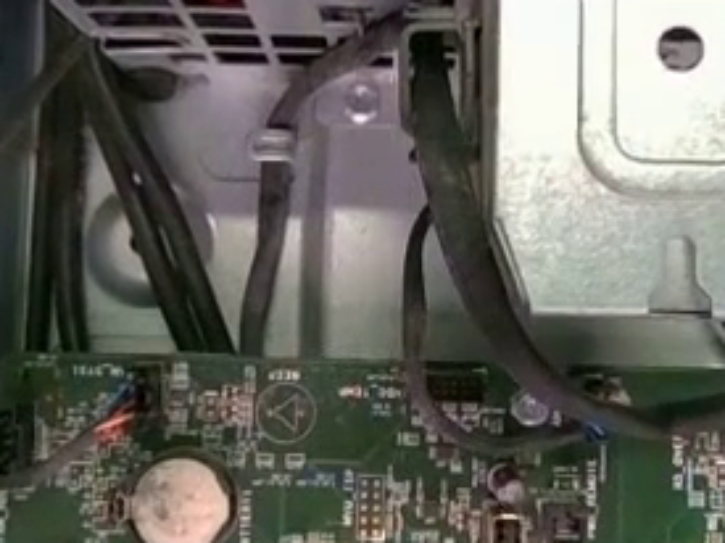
Input: Where along the depth axis is the spot at pixel (x=54, y=135), counting from the camera (inches)? Roughly is fine. Digits only.
Output: 9
Input: How far apart, point to point, are the spot at pixel (x=330, y=267) and the spot at pixel (x=19, y=433) (inches)? Roughly is fine. Digits only.
Output: 3
Input: In this picture, how far from the camera is the spot at pixel (x=185, y=133) (inches)? Roughly is fine. Digits only.
Output: 10
Input: What depth does the camera see the spot at pixel (x=19, y=433) at (inches)? Roughly is fine. Digits only.
Output: 8
